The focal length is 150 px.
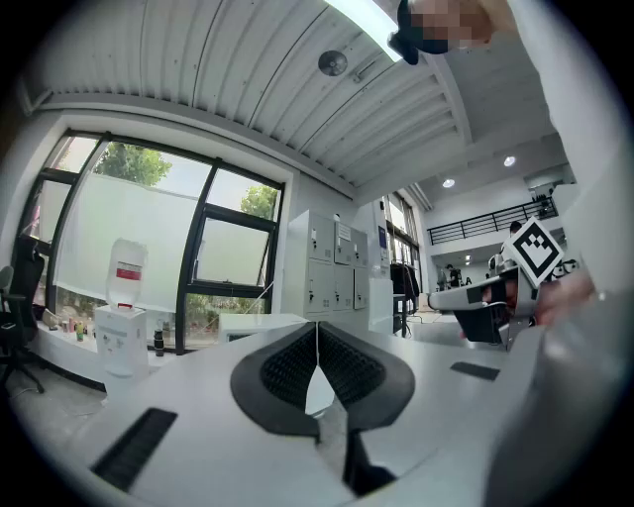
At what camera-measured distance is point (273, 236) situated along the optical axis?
185.6cm

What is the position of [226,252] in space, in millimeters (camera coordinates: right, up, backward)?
(-1049, -28, -1599)

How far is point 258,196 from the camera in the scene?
1934mm

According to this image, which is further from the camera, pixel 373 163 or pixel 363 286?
pixel 373 163

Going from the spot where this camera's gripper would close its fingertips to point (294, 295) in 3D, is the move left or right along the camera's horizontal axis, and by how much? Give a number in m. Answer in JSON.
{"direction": "left", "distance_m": 0.194}

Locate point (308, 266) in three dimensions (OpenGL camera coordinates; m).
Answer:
(-0.063, -0.142, -1.226)

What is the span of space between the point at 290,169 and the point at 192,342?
2.409 m

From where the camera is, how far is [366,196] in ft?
8.135

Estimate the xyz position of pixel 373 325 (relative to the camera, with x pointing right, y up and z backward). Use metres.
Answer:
(0.662, -0.869, -1.548)

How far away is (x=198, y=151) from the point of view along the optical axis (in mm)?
1394

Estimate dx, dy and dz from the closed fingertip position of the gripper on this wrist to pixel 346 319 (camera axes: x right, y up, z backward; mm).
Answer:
(288, -635, -1272)

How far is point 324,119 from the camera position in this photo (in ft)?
4.696

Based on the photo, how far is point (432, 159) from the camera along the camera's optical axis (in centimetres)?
151.1

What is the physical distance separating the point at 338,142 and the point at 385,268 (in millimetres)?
2487

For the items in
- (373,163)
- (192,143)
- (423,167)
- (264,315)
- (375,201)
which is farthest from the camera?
(375,201)

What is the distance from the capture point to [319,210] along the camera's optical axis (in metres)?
2.081

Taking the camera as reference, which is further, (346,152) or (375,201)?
(375,201)

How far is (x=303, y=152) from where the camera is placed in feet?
6.362

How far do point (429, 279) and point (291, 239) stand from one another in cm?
597.8

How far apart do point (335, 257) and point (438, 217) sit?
6860 millimetres

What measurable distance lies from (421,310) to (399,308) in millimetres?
2536

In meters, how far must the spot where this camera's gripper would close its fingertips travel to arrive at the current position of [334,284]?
1.297

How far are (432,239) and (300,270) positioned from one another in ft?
22.926

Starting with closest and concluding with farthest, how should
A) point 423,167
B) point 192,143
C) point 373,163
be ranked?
point 192,143
point 423,167
point 373,163

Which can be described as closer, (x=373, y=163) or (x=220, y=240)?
(x=220, y=240)

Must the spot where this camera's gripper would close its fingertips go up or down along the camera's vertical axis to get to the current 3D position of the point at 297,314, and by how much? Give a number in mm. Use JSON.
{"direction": "down", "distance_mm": 479}

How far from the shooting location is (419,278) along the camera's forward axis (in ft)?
16.806
